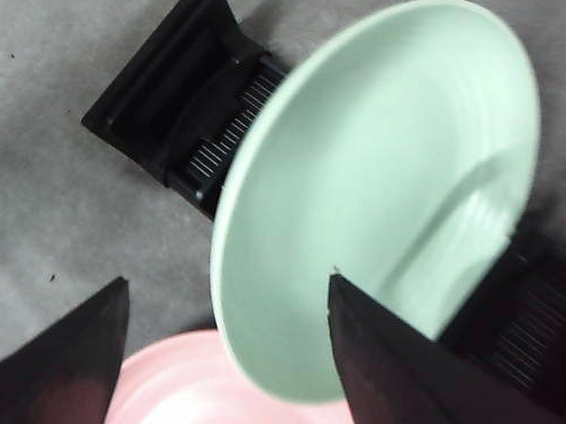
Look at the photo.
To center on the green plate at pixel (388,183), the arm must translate right.
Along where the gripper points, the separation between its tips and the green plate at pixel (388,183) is 13.9 centimetres.
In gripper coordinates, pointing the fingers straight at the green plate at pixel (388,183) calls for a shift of 8.3 centimetres to the right and 3.1 centimetres down.
